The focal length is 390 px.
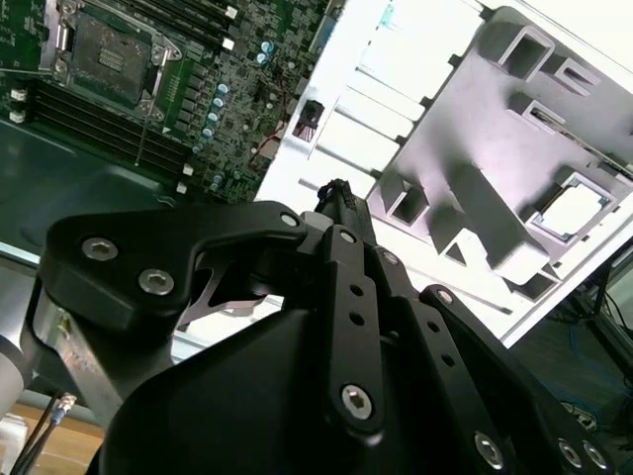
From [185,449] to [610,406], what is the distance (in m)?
2.432

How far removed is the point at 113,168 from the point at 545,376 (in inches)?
78.16

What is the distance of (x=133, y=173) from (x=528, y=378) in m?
0.367

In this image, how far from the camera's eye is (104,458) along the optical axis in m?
0.049

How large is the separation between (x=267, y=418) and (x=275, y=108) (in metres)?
0.307

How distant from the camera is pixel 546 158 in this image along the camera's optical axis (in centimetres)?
36.3

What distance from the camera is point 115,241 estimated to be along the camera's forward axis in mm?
78

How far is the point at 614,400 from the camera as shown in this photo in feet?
6.002

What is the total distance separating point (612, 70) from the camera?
323 mm

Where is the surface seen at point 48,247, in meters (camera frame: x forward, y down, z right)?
(0.070, 0.002, -0.048)

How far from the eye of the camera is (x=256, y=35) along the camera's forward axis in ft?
1.002

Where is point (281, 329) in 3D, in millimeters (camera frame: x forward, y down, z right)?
(81, 20, -7)

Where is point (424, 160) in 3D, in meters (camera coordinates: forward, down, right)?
(0.369, -0.069, 0.103)

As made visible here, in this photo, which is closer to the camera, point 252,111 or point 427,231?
point 252,111

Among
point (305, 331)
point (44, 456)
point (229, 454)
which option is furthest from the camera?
point (44, 456)

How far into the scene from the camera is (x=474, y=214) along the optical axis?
0.328 metres

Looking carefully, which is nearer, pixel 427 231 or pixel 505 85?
pixel 505 85

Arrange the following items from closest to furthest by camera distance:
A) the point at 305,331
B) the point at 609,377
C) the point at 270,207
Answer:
the point at 305,331 → the point at 270,207 → the point at 609,377

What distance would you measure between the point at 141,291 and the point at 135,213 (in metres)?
0.025

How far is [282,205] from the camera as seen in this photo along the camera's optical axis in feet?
0.396

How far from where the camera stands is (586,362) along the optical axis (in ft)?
5.576

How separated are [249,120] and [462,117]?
188mm
